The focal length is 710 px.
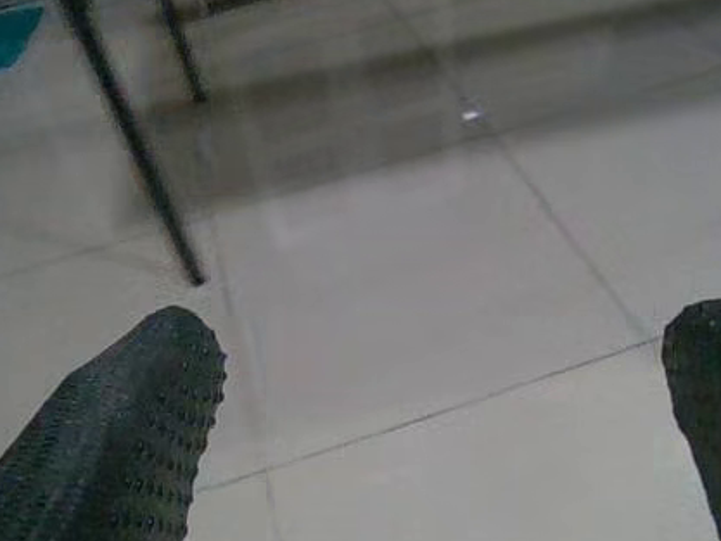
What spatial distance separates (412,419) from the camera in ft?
2.88

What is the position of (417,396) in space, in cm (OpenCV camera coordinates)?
(7.3, 16.2, 89.7)

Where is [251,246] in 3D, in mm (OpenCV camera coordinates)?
(-172, -38, 1125)

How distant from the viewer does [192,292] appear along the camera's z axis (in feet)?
3.53

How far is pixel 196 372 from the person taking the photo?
90 millimetres

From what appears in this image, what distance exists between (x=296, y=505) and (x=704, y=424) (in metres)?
0.80

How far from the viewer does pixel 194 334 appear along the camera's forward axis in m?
0.10

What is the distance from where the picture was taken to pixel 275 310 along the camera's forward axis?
1027mm

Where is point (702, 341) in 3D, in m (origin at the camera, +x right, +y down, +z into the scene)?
(0.044, 0.009, 0.088)

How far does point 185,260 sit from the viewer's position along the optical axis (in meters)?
1.05

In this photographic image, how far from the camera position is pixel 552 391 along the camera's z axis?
870 mm

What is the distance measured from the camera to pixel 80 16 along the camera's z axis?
0.80 metres

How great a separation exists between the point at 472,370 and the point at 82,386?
0.86 meters

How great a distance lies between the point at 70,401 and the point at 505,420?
829mm

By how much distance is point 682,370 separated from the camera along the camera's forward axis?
0.09 metres
